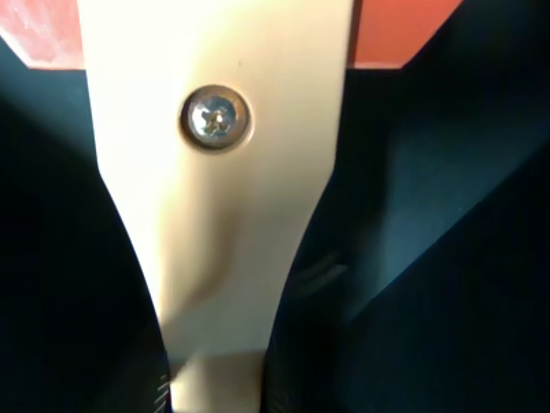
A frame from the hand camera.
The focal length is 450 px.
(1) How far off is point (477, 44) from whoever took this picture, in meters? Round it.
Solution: About 0.13 m.
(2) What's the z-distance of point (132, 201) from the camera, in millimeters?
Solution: About 64 mm.
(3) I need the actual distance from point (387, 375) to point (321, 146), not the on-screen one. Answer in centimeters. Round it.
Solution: About 10 cm.
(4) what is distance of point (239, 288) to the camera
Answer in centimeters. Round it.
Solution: About 7 cm.
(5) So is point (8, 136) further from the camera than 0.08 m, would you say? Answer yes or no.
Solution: Yes.
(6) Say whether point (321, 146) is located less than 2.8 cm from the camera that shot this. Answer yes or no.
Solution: No.
